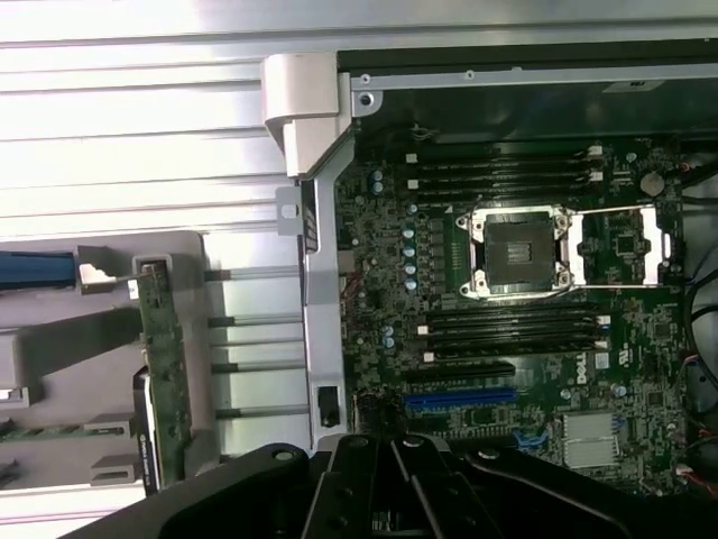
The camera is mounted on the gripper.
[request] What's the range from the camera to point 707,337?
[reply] 38.3 cm.
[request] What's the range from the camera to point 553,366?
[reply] 36.7 cm.
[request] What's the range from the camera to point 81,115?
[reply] 36.8 cm.
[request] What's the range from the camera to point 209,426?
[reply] 37.6 cm.
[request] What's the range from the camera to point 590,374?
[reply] 36.8 cm.
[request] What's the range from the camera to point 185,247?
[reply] 36.9 cm.
